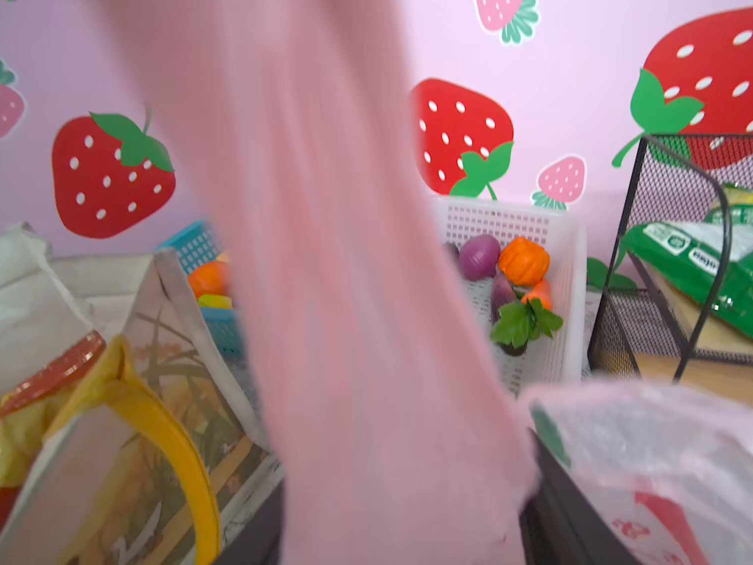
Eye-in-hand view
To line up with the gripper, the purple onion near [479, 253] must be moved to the left in this image.
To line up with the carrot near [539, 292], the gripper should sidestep right.
